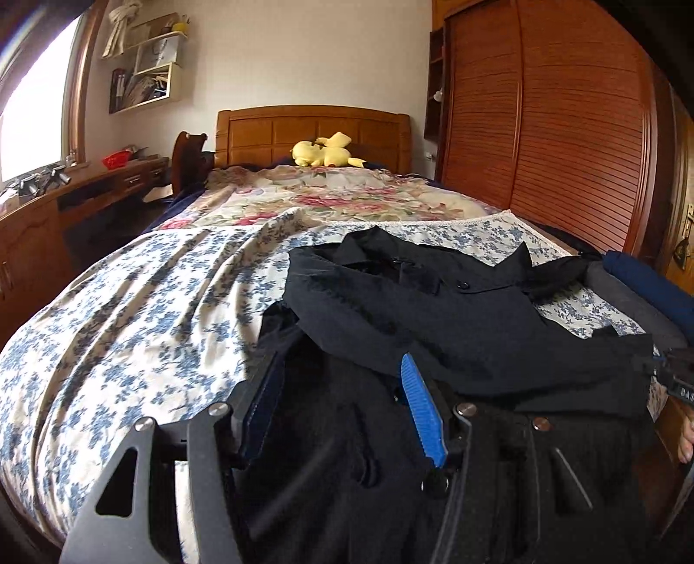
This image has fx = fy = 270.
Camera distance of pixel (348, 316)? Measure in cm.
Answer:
29.8 cm
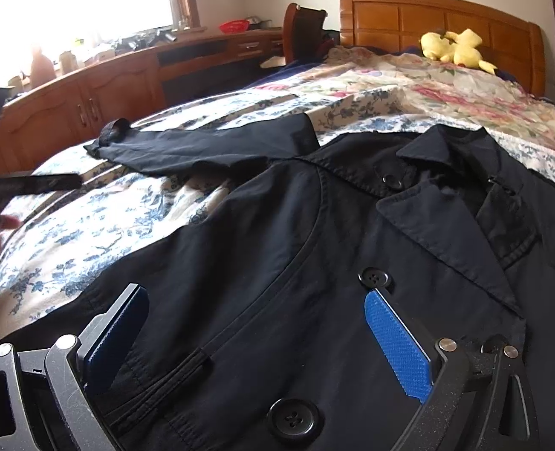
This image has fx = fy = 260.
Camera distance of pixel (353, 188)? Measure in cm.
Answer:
24.6 cm
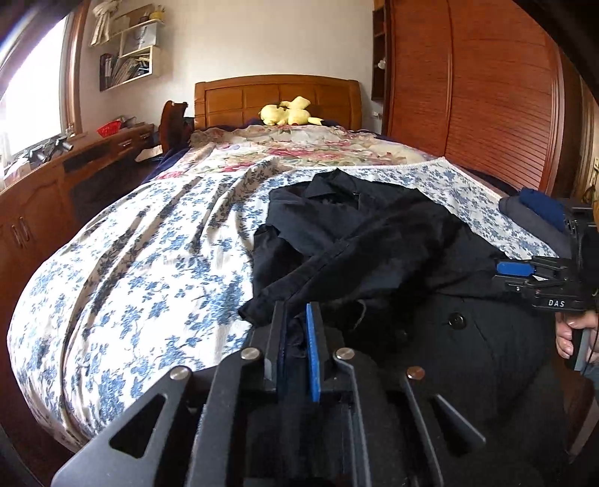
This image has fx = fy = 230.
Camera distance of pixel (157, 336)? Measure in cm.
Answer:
20.5 cm
